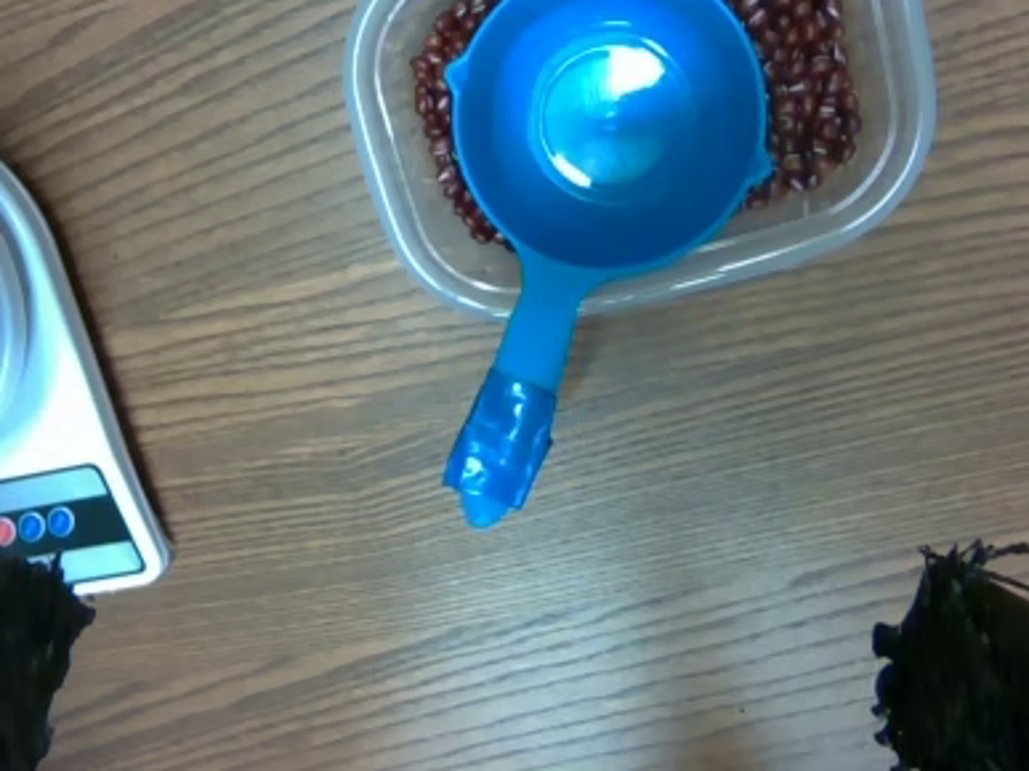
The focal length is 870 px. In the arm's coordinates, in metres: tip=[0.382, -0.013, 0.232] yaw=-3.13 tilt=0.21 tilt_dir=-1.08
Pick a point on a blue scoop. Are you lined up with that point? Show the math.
Blue scoop: pixel (610, 83)
Where the gripper would land: (550, 279)
Offset right in the image ~ 0.016 m
Offset up in the image ~ 0.055 m
Image right, in the arm's axes = (cos(yaw), sin(yaw)) = (cos(-3.13), sin(-3.13)) = (-1.000, -0.012)
Image up, in the arm's axes = (-sin(yaw), cos(yaw)) = (0.012, -1.000)
Move = offset right * image right + offset up * image up = 0.016 * (-1.000, -0.012) + 0.055 * (0.012, -1.000) = (-0.015, -0.055) m
New position = tip + move = (0.382, -0.013) + (-0.015, -0.055) = (0.367, -0.068) m
Length of the move = sqrt((-0.015)**2 + (-0.055)**2) = 0.057 m
Lined up (within 0.02 m)? 0.057 >= 0.02, so no
